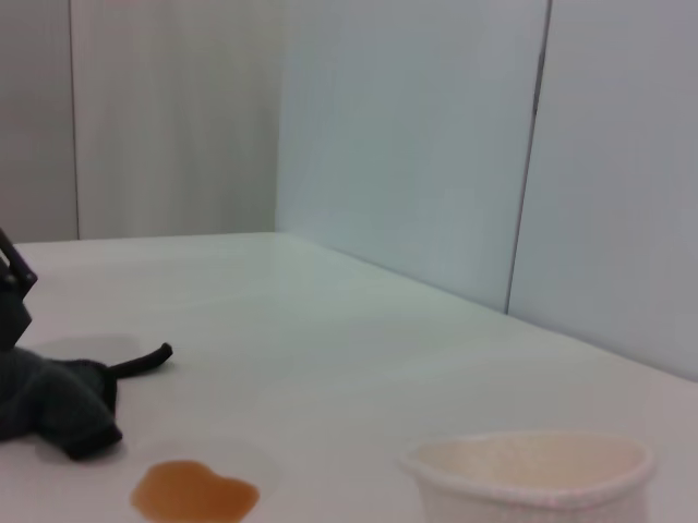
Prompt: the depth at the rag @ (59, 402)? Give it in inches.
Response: 12.1 in, roughly.

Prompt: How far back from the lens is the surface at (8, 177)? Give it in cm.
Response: I'd estimate 168.5 cm.

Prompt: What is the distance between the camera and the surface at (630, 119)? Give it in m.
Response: I'd say 0.488 m.

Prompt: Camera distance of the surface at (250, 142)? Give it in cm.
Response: Roughly 120.0 cm.

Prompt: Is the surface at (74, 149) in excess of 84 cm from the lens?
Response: Yes.

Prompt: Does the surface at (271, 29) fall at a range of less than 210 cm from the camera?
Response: Yes.

